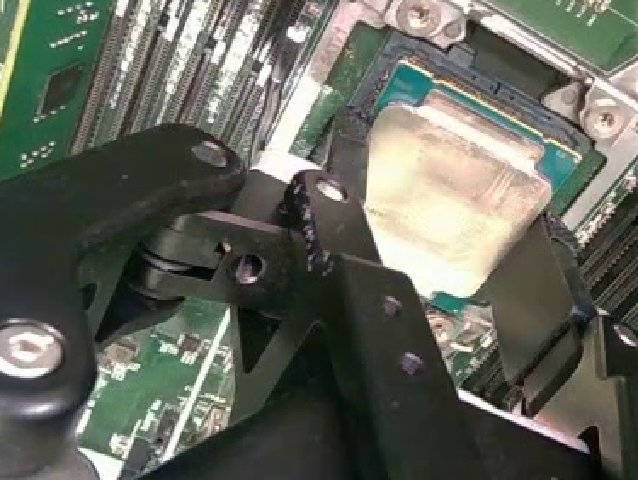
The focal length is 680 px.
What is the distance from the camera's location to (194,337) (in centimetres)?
19.7

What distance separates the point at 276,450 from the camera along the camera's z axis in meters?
0.068

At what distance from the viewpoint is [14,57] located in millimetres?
117

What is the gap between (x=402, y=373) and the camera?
0.249 feet

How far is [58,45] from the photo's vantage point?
128mm

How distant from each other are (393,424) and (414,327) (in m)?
0.019

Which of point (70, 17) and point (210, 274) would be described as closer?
point (210, 274)

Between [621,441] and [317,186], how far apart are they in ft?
0.198

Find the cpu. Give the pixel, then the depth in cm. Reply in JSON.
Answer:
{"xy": [444, 191], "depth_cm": 14.5}

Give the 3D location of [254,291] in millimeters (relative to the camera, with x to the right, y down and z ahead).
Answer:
(-10, 8, 108)

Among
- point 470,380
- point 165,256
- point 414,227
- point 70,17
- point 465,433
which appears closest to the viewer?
point 465,433

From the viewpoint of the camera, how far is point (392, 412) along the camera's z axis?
0.070m

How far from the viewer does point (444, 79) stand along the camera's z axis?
13.7 cm

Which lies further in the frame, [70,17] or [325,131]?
[325,131]

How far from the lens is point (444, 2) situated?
13.0cm

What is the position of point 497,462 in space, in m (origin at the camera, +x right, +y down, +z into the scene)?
(0.021, 0.027, 0.079)

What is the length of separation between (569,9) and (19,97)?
10.6 centimetres

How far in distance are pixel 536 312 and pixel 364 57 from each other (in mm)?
64
